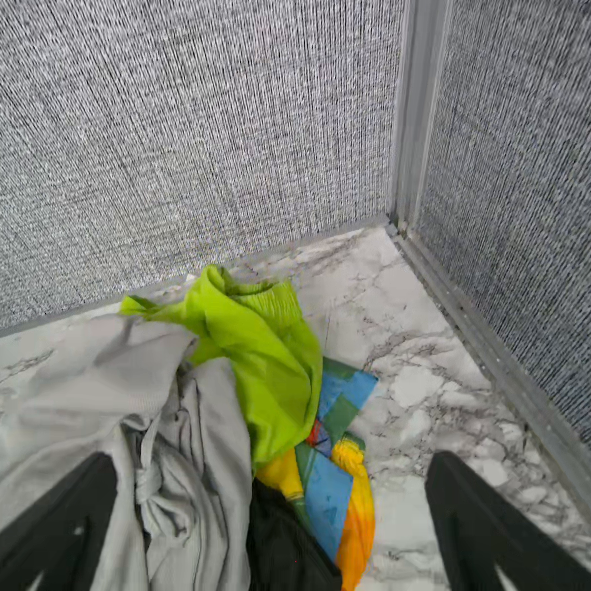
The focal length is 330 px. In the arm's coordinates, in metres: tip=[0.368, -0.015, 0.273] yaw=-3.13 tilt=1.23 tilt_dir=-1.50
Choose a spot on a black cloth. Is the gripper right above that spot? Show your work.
Black cloth: at (291, 565)
Spot straight below the gripper: (321, 564)
Offset right in the image ≈ -0.023 m
Offset up in the image ≈ 0.000 m
Image right, in the arm's axes = (cos(yaw), sin(yaw)) = (cos(-3.13), sin(-3.13)) = (-1.000, -0.012)
Image up, in the arm's axes = (-sin(yaw), cos(yaw)) = (0.012, -1.000)
Move = offset right · image right + offset up · image up = -0.023 · (-1.000, -0.012) + 0.000 · (0.012, -1.000) = (0.023, 0.000) m
Goal = tip + move = (0.368, -0.015) + (0.023, 0.000) = (0.391, -0.015) m
Distance to move = √(0.023² + 0.000²) = 0.023 m
Lined up (within 0.02 m)? 0.023 ≥ 0.02, so no
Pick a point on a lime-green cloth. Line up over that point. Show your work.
Lime-green cloth: at (245, 318)
Spot straight below the gripper: (321, 564)
Offset right in the image ≈ -0.051 m
Offset up in the image ≈ 0.173 m
Image right, in the arm's axes = (cos(yaw), sin(yaw)) = (cos(-3.13), sin(-3.13)) = (-1.000, -0.012)
Image up, in the arm's axes = (-sin(yaw), cos(yaw)) = (0.012, -1.000)
Move = offset right · image right + offset up · image up = -0.051 · (-1.000, -0.012) + 0.173 · (0.012, -1.000) = (0.053, -0.172) m
Goal = tip + move = (0.368, -0.015) + (0.053, -0.172) = (0.421, -0.187) m
Distance to move = √(0.053² + (-0.172)²) = 0.180 m
Lined up already (within 0.02 m)? 0.180 ≥ 0.02, so no
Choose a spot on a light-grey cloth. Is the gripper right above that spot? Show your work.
Light-grey cloth: at (116, 397)
Spot straight below the gripper: (321, 564)
Offset right in the image ≈ -0.126 m
Offset up in the image ≈ 0.078 m
Image right, in the arm's axes = (cos(yaw), sin(yaw)) = (cos(-3.13), sin(-3.13)) = (-1.000, -0.012)
Image up, in the arm's axes = (-sin(yaw), cos(yaw)) = (0.012, -1.000)
Move = offset right · image right + offset up · image up = -0.126 · (-1.000, -0.012) + 0.078 · (0.012, -1.000) = (0.127, -0.076) m
Goal = tip + move = (0.368, -0.015) + (0.127, -0.076) = (0.495, -0.091) m
Distance to move = √(0.127² + (-0.076)²) = 0.148 m
Lined up (within 0.02 m)? 0.148 ≥ 0.02, so no
